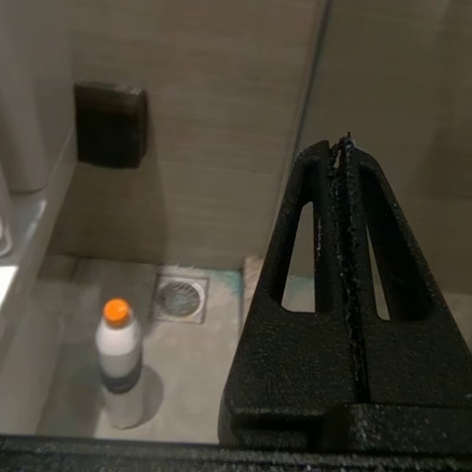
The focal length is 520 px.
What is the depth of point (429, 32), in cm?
69.0
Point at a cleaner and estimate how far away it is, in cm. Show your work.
Position in the image: (118, 334)
Edges: (100, 364), (142, 362)
Size in the image = sqrt((142 - 100)^2 + (364 - 362)^2) = 42 px
Actual size: about 5.5 cm
Distance from the camera = focal length * actual size / size in the image = 520 * 5.5 / 42 = 68.1 cm
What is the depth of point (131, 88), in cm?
74.6
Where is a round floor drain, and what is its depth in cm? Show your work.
Position in the image: (179, 295)
Edges: (157, 299), (200, 299)
Size in the image = 200 - 157 = 43 px
Actual size: about 8.5 cm
Distance from the camera = focal length * actual size / size in the image = 520 * 8.5 / 43 = 102.8 cm
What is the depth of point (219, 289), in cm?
105.3
